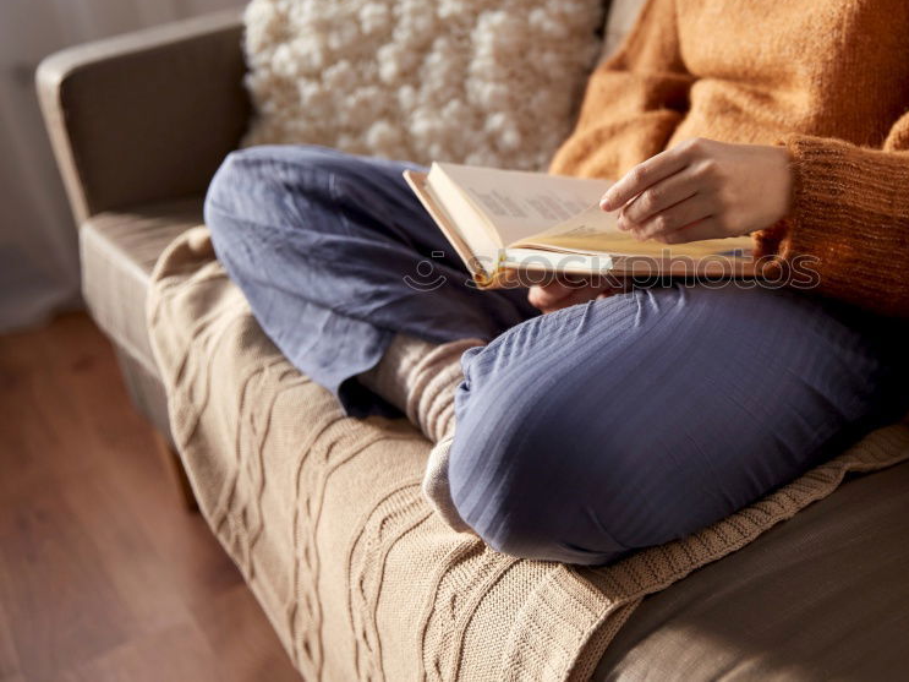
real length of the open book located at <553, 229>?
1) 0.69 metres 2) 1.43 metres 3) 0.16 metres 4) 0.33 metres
4)
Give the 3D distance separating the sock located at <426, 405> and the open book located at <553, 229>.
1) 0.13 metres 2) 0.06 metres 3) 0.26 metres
3)
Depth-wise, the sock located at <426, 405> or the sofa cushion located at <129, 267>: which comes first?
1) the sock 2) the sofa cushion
1)
